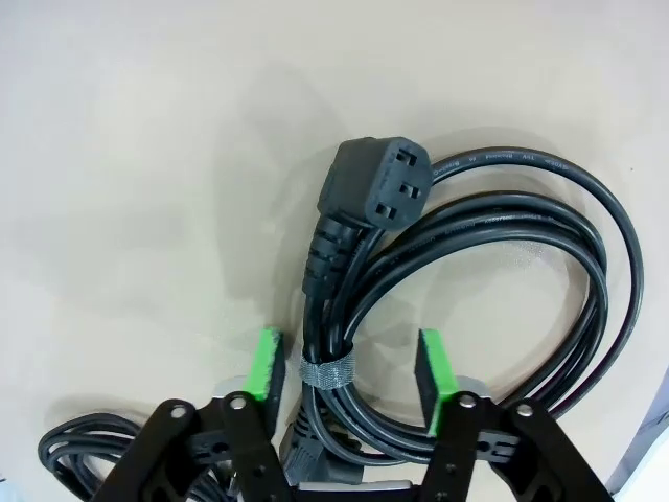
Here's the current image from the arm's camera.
Question: What is the distance between the camera and the spot at pixel [448, 41]? Reply in plain English.
Answer: The camera is 10.6 cm from the spot at pixel [448, 41].

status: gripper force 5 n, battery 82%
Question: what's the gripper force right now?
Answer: 5 n

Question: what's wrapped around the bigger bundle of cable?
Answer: a grey strap

Question: Of the two, the spot at pixel [140, 449] and the spot at pixel [138, 318], which is closest to the camera? Reply in plain English.
Answer: The spot at pixel [140, 449] is in front.

Question: camera to the plug at pixel [378, 181] distance pls
Reply in plain English.
Answer: 8.9 cm from the camera.

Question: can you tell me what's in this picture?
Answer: a coiled black power cord lies on a pale surface in front of a black gripper with green-edged fingers, with another coil of dark cable at the lower left.

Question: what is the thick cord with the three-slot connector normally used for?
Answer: powering electrical equipment

